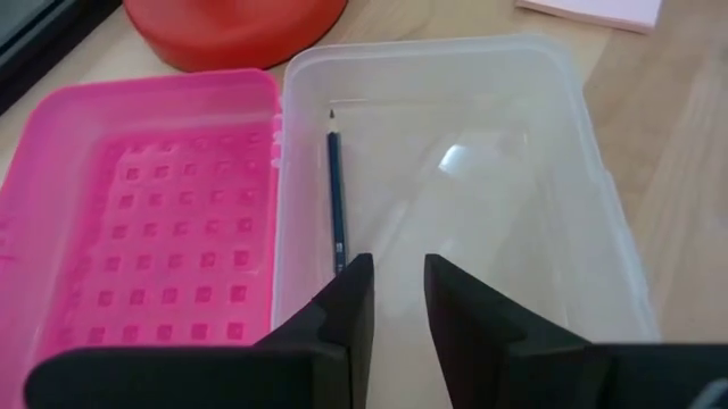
Question: How far does the dark pencil sit from the gripper fingertips, in millimeters?
Answer: Around 103 millimeters.

